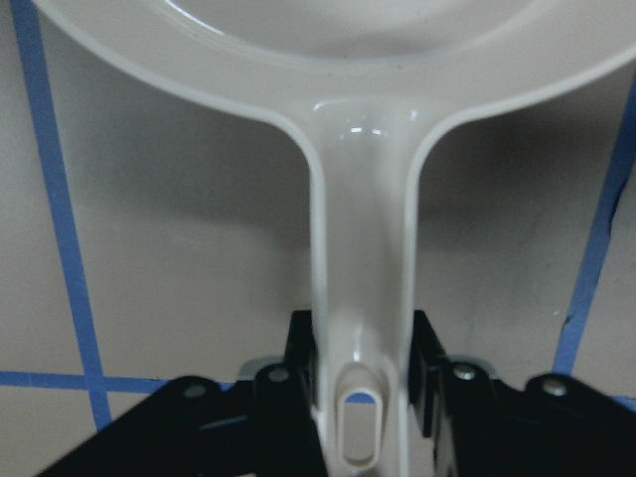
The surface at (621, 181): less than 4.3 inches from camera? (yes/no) no
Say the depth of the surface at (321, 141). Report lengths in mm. About 160 millimetres from the camera.
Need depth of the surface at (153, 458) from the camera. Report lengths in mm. It's 85 millimetres away.
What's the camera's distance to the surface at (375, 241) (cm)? Depth: 16.6 centimetres.
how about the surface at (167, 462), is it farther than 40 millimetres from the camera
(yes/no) yes
